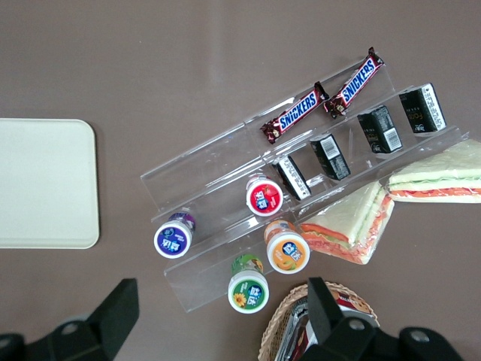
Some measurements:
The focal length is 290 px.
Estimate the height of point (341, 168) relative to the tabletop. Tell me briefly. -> It's 13.9 centimeters up.
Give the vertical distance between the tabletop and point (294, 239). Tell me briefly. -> It's 22.9 centimeters up.
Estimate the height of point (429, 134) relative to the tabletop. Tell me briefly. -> It's 11.9 centimeters up.
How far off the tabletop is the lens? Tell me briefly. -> It's 59.3 centimeters up.
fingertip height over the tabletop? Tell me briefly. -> The tips are 44.5 centimeters up.
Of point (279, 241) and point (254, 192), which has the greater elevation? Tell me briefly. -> It's point (279, 241).
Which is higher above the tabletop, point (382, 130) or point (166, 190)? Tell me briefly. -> Point (382, 130) is higher.
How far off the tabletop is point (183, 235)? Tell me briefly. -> It's 16.8 centimeters up.
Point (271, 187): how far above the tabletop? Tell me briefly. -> Its height is 16.7 centimeters.
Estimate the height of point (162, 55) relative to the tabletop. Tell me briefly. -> It's 0.0 centimeters up.
